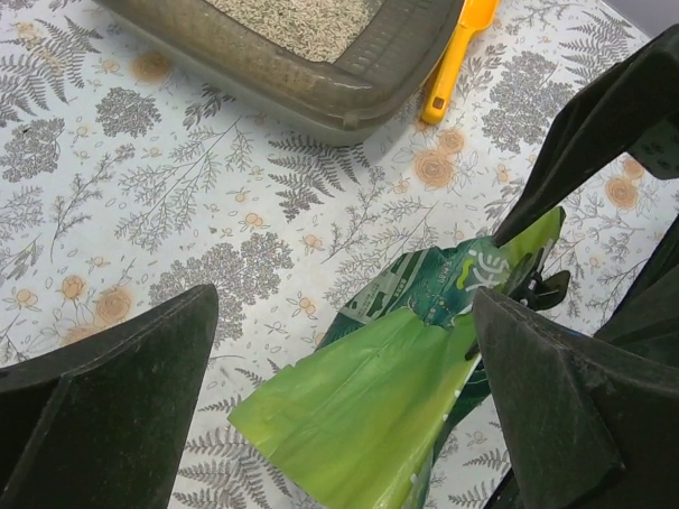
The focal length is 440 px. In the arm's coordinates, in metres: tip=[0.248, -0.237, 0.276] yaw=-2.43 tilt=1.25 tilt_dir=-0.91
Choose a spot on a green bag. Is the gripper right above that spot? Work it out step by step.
Green bag: at (354, 422)
Going straight down, the gripper lands at: (313, 349)
Gap right in the picture ≈ 0.020 m
Gap up in the picture ≈ -0.041 m
Picture right, in the arm's axes = (cos(yaw), sin(yaw)) = (cos(-2.43), sin(-2.43)) = (-0.757, -0.653)
Picture up, in the arm's axes = (-sin(yaw), cos(yaw)) = (0.653, -0.757)
Move = gap right · picture right + gap up · picture up = 0.020 · (-0.757, -0.653) + (-0.041) · (0.653, -0.757) = (-0.042, 0.018) m
Goal = tip + move = (0.248, -0.237) + (-0.042, 0.018) = (0.206, -0.219) m
Distance to move = √((-0.042)² + 0.018²) = 0.046 m
Lined up (within 0.02 m)? 0.046 ≥ 0.02, so no
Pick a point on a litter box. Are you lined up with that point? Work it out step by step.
Litter box: at (337, 102)
Going straight down, the gripper lands at: (313, 349)
Gap right in the picture ≈ 0.016 m
Gap up in the picture ≈ 0.213 m
Picture right, in the arm's axes = (cos(yaw), sin(yaw)) = (cos(-2.43), sin(-2.43)) = (-0.757, -0.653)
Picture up, in the arm's axes = (-sin(yaw), cos(yaw)) = (0.653, -0.757)
Move = gap right · picture right + gap up · picture up = 0.016 · (-0.757, -0.653) + 0.213 · (0.653, -0.757) = (0.127, -0.172) m
Goal = tip + move = (0.248, -0.237) + (0.127, -0.172) = (0.375, -0.409) m
Distance to move = √(0.127² + (-0.172)²) = 0.214 m
Lined up (within 0.02 m)? 0.214 ≥ 0.02, so no
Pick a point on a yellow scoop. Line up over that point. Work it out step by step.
Yellow scoop: at (474, 20)
Going straight down, the gripper lands at: (313, 349)
Gap right in the picture ≈ 0.170 m
Gap up in the picture ≈ 0.368 m
Picture right, in the arm's axes = (cos(yaw), sin(yaw)) = (cos(-2.43), sin(-2.43)) = (-0.757, -0.653)
Picture up, in the arm's axes = (-sin(yaw), cos(yaw)) = (0.653, -0.757)
Move = gap right · picture right + gap up · picture up = 0.170 · (-0.757, -0.653) + 0.368 · (0.653, -0.757) = (0.112, -0.390) m
Goal = tip + move = (0.248, -0.237) + (0.112, -0.390) = (0.360, -0.627) m
Distance to move = √(0.112² + (-0.390)²) = 0.406 m
Lined up before moving (within 0.02 m)? 0.406 ≥ 0.02, so no
